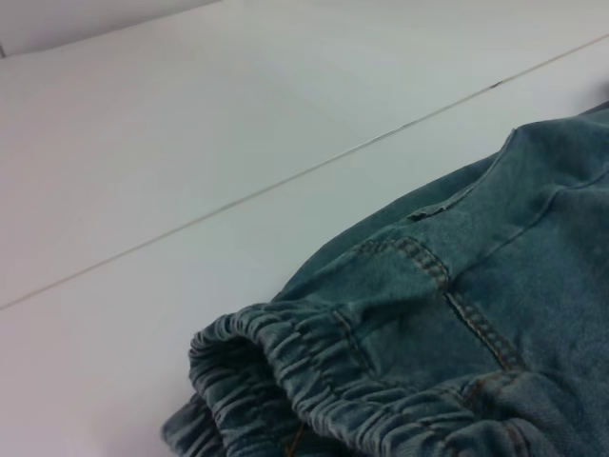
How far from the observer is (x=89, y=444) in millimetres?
264

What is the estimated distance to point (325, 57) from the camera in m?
0.663

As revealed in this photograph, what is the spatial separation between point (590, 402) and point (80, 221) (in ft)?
1.126

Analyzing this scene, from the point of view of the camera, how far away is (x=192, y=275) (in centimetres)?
35.7

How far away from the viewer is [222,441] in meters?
0.236

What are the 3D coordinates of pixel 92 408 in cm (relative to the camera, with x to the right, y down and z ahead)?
(-9.8, 8.5, 28.1)

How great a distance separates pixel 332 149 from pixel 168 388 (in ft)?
0.839

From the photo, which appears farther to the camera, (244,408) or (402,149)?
(402,149)

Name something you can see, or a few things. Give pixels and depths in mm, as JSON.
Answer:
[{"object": "gathered waistband", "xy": [286, 372], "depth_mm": 237}]

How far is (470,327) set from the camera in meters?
0.281

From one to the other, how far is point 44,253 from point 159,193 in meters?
0.094

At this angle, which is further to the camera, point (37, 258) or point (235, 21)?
point (235, 21)

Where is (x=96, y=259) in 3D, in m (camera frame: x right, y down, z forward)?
(-0.132, 0.019, 0.383)

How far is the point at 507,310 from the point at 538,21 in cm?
51.4

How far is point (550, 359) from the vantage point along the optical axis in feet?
0.853

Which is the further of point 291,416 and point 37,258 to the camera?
point 37,258

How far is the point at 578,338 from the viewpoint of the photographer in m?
0.268

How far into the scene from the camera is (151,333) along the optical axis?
1.044ft
